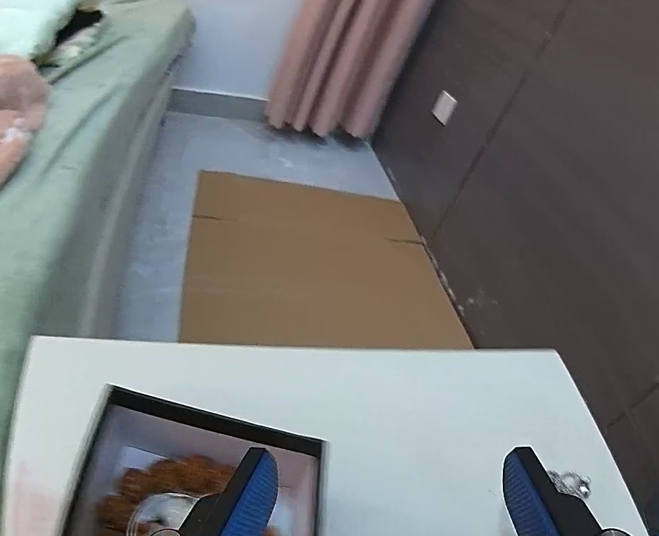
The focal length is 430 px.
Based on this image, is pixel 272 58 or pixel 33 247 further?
pixel 272 58

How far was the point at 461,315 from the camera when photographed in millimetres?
1072

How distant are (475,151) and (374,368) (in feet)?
3.125

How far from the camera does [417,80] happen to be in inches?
56.54

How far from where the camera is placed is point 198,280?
0.926m

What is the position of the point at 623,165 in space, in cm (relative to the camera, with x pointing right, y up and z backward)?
(52.5, 21.3, -65.2)

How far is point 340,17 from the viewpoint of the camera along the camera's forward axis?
1266 mm

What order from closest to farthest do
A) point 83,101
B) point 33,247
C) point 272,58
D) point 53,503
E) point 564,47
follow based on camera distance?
point 53,503 → point 33,247 → point 83,101 → point 564,47 → point 272,58

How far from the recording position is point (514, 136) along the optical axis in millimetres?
948

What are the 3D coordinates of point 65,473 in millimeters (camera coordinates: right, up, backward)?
(-145, -99, -180)

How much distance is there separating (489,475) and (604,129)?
2.443 ft

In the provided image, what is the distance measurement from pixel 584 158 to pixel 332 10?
95.4 centimetres

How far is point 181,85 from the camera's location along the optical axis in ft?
4.831

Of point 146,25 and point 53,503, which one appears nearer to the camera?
point 53,503

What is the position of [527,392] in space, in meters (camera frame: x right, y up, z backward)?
(0.164, -0.101, -0.322)

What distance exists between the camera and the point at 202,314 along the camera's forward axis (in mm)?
859

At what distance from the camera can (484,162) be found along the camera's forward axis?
3.437 feet

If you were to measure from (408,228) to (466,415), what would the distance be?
1.088m

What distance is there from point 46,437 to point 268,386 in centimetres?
14.3

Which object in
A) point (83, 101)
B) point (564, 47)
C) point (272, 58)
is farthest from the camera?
point (272, 58)

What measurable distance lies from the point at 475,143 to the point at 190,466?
43.58 inches

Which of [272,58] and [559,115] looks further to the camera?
[272,58]

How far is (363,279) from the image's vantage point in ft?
3.559
